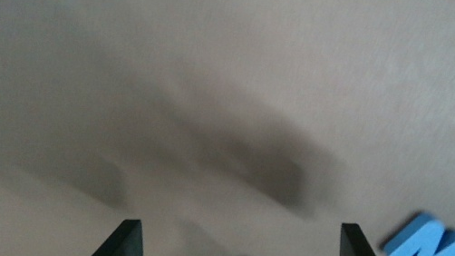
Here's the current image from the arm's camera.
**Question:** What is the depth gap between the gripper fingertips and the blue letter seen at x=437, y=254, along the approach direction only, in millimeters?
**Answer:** 9

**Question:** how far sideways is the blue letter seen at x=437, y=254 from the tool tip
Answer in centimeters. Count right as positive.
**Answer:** +9.7

